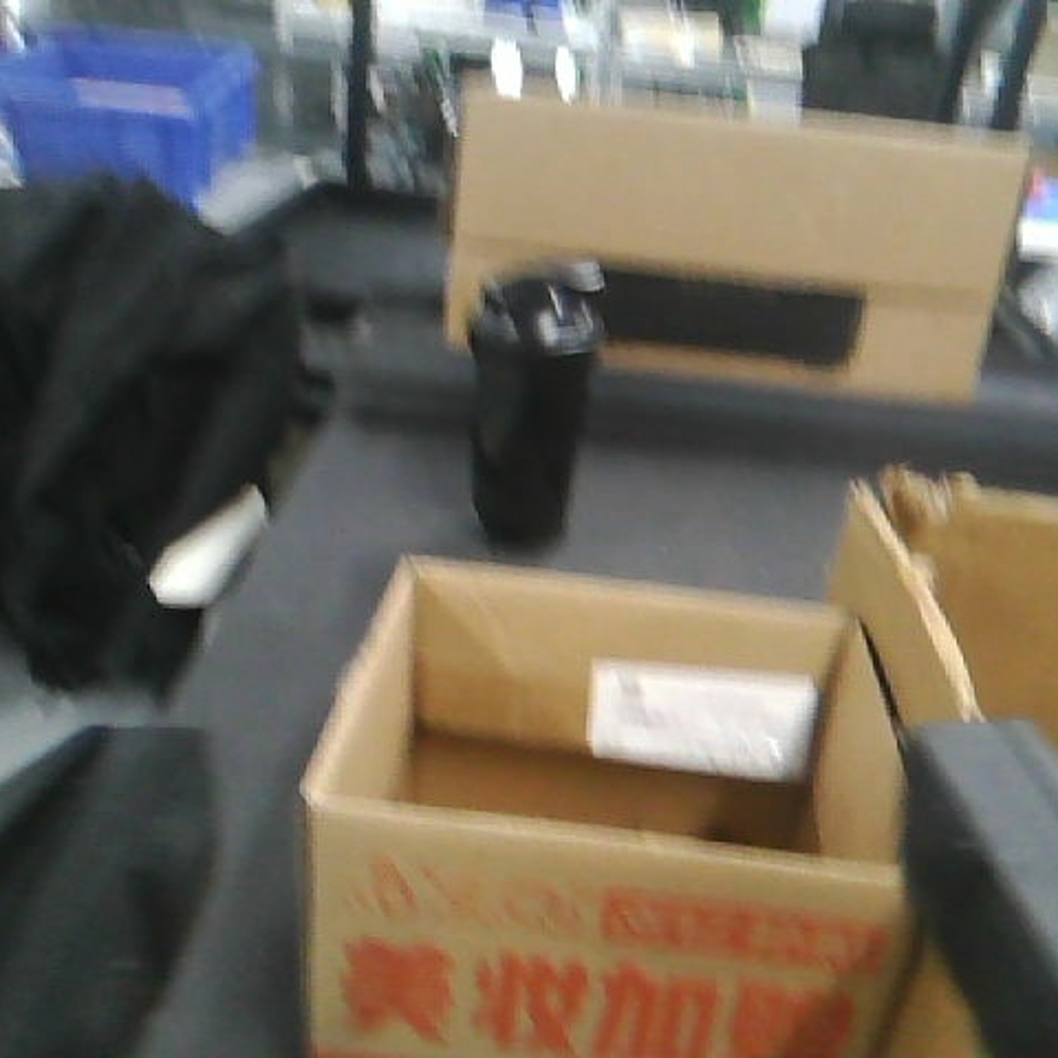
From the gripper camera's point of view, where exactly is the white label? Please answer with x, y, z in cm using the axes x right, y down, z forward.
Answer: 6.9, 10.6, 49.3
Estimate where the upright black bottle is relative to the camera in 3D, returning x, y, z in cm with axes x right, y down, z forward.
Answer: -1.0, -4.6, 66.7
